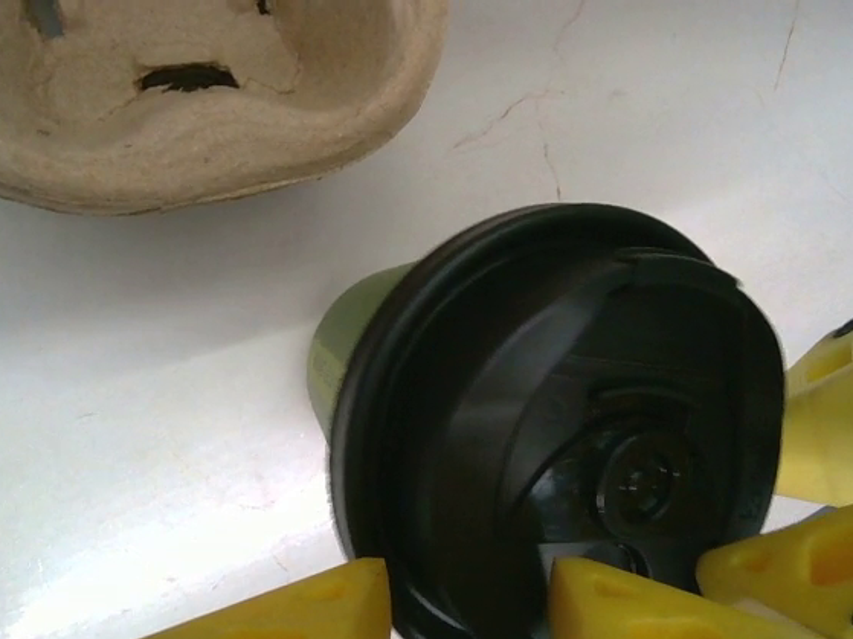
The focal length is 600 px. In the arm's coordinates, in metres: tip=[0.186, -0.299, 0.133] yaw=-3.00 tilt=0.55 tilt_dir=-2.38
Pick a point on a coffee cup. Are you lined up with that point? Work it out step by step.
Coffee cup: pixel (551, 443)
Where the gripper would land: (470, 588)
Error right in the picture ≈ 0.010 m
Error up in the picture ≈ 0.024 m
Picture right, in the arm's axes = (cos(yaw), sin(yaw)) = (cos(-3.00), sin(-3.00)) = (-0.990, -0.141)
Picture up, in the arm's axes = (-sin(yaw), cos(yaw)) = (0.141, -0.990)
Move = error right · picture right + error up · picture up = 0.010 · (-0.990, -0.141) + 0.024 · (0.141, -0.990) = (-0.007, -0.025) m
Target = tip + move = (0.186, -0.299) + (-0.007, -0.025) = (0.179, -0.324) m
Length of the move = √((-0.007)² + (-0.025)²) = 0.026 m
Lined up (within 0.02 m)? 0.026 ≥ 0.02, so no
